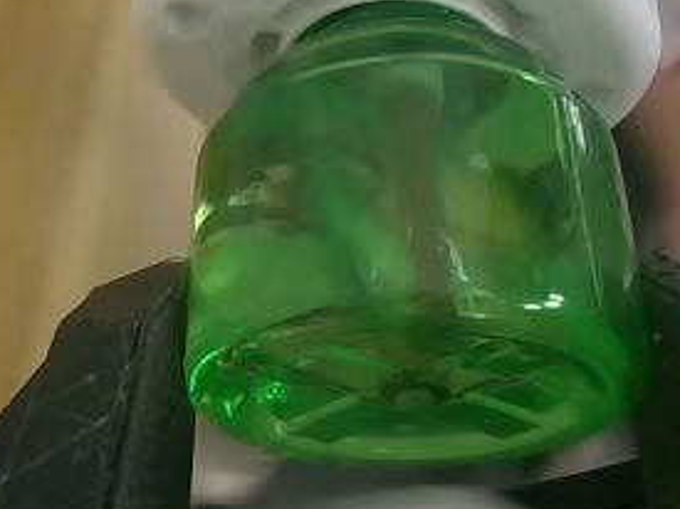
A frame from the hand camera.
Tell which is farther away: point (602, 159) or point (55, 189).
point (55, 189)
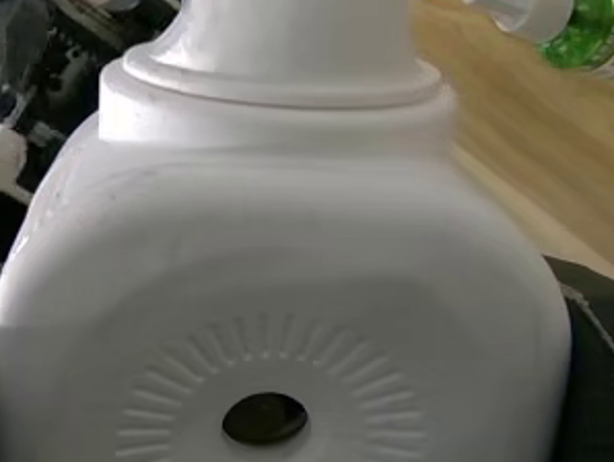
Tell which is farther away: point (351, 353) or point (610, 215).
point (610, 215)
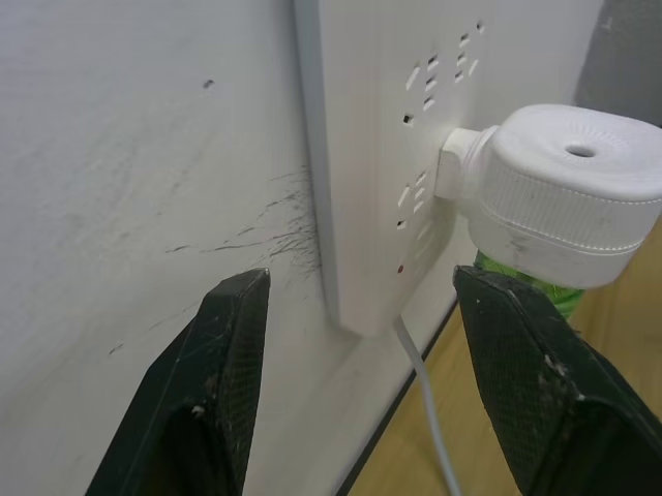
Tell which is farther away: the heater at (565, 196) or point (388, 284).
point (388, 284)
